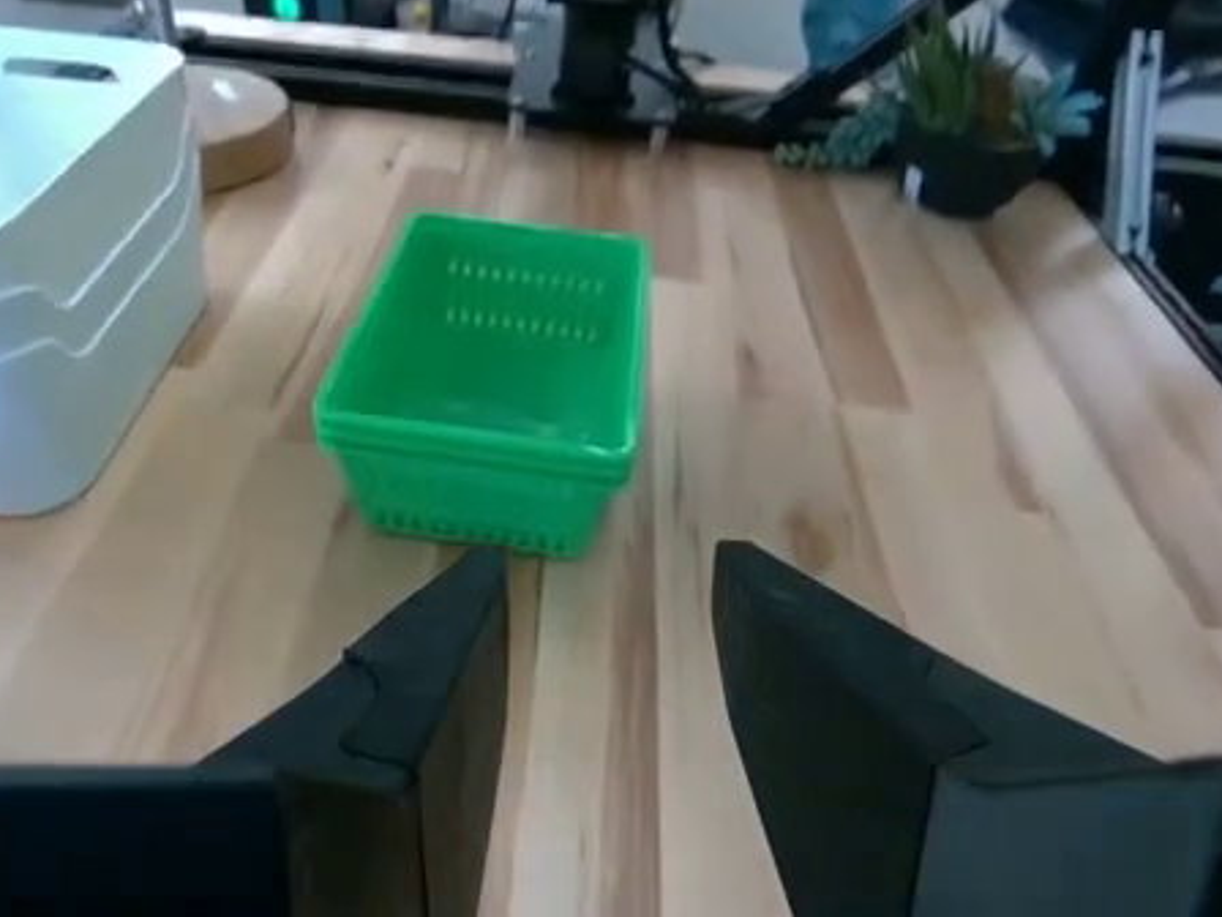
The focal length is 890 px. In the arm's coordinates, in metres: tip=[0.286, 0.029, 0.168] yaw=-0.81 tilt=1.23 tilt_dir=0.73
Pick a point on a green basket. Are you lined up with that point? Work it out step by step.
Green basket: at (489, 369)
Spot straight below the gripper: below the image
Error right in the image ≈ -0.023 m
Error up in the image ≈ 0.293 m
Image right, in the arm's axes = (cos(yaw), sin(yaw)) = (cos(-0.81), sin(-0.81)) = (0.689, -0.724)
Image up, in the arm's axes = (-sin(yaw), cos(yaw)) = (0.724, 0.689)
Move = error right · image right + error up · image up = -0.023 · (0.689, -0.724) + 0.293 · (0.724, 0.689) = (0.196, 0.219) m
Goal = tip + move = (0.286, 0.029) + (0.196, 0.219) = (0.482, 0.248) m
Length of the move = √(0.196² + 0.219²) = 0.294 m
Lined up (within 0.02 m)? 0.294 ≥ 0.02, so no
